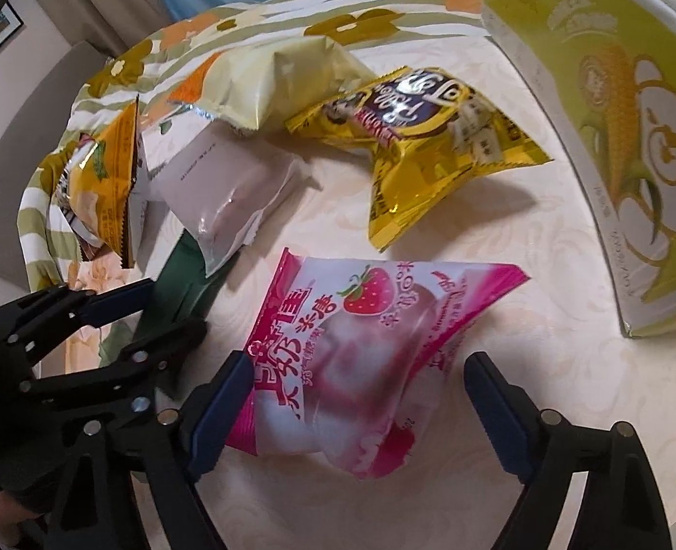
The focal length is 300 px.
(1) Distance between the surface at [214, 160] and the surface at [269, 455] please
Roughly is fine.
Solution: 16 centimetres
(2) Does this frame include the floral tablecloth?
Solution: yes
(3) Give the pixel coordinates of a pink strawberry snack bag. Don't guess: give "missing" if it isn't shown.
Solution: [356, 362]
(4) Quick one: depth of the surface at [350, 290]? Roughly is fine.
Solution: 10 centimetres
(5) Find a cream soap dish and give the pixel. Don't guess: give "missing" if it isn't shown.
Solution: missing
